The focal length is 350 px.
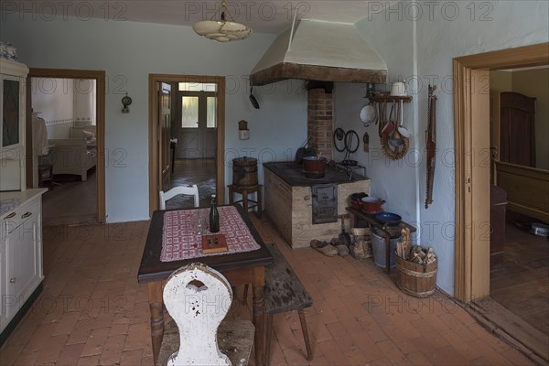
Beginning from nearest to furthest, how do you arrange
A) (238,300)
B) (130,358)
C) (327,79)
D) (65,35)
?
(130,358)
(238,300)
(327,79)
(65,35)

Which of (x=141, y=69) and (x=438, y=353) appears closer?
(x=438, y=353)

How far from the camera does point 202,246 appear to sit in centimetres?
199

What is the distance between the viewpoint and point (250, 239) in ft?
7.05

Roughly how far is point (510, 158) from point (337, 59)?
3054mm

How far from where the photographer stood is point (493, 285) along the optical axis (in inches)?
119

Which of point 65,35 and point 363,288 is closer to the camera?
point 363,288

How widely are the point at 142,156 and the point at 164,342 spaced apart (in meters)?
3.51

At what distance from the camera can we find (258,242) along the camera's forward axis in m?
2.11

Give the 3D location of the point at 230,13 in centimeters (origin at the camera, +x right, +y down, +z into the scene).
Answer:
(-51, -195, 405)

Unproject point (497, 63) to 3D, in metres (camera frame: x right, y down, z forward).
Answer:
(1.49, -0.80, 2.36)

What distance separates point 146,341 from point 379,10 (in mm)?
3680

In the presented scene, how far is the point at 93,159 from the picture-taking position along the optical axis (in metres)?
8.08

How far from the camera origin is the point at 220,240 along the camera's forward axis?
2.07m

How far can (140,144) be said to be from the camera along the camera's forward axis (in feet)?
15.7

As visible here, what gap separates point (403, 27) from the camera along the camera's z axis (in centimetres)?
332

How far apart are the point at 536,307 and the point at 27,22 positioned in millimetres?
6006

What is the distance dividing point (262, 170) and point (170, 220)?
283 cm

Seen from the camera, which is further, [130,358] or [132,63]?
[132,63]

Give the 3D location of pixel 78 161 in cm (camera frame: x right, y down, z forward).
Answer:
(-414, -45, 741)

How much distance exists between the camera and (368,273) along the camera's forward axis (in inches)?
132

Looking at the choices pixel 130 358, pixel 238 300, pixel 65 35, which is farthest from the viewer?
pixel 65 35

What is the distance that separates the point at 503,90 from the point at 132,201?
18.5 ft
